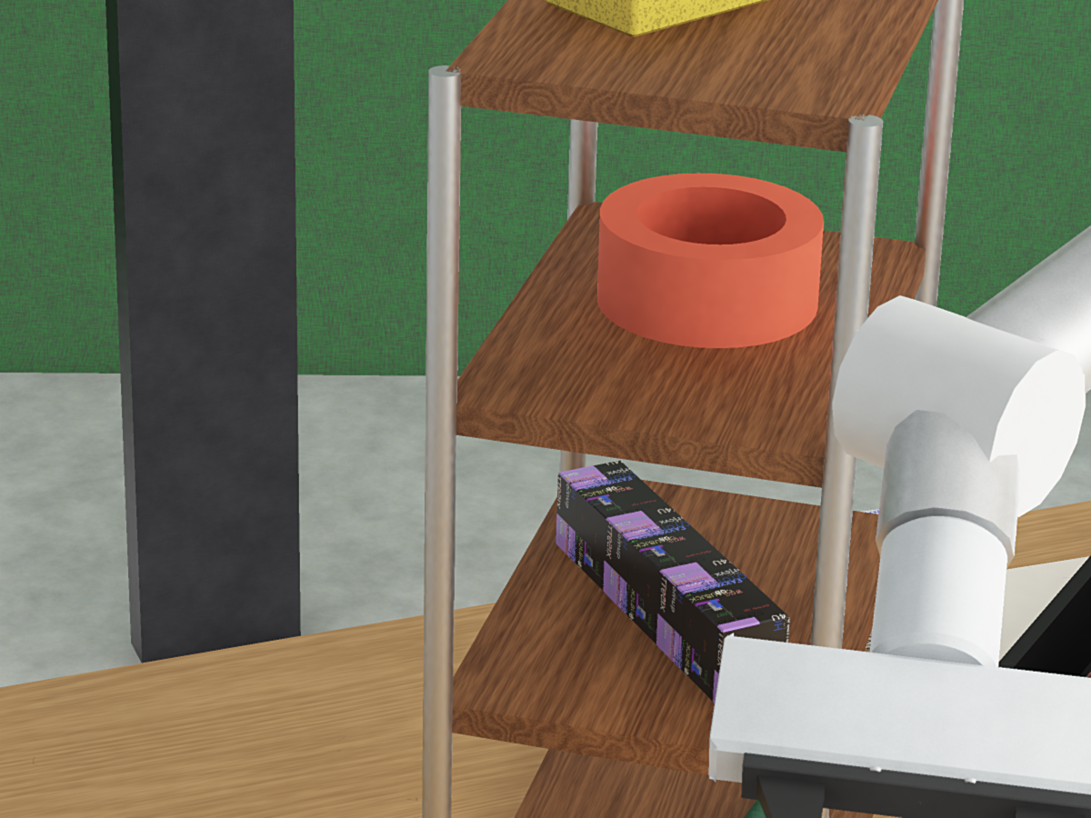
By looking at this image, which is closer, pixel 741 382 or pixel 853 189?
pixel 853 189

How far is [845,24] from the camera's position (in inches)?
58.01

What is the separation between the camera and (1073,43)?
13.700 ft

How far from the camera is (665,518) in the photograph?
163.7 centimetres

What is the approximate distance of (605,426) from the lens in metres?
1.46

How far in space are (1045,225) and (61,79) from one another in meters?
1.37

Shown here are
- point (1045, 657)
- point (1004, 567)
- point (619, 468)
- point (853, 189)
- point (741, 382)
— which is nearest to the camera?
point (1004, 567)

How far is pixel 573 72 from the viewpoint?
1405 millimetres

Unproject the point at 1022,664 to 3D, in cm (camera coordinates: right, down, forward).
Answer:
(28.1, 15.1, 182.0)

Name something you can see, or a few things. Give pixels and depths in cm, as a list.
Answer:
- box [660,570]: 158.7 cm

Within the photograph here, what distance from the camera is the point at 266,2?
131.30 inches

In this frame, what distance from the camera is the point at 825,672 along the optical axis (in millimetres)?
1133

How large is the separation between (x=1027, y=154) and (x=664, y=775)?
2576 millimetres

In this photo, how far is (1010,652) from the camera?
1.82 m

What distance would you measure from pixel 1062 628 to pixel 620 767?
0.948ft

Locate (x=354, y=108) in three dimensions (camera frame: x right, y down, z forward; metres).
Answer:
(-0.259, -0.407, 4.183)

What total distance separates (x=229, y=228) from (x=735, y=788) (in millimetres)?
1756

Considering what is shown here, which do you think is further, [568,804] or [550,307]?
[568,804]
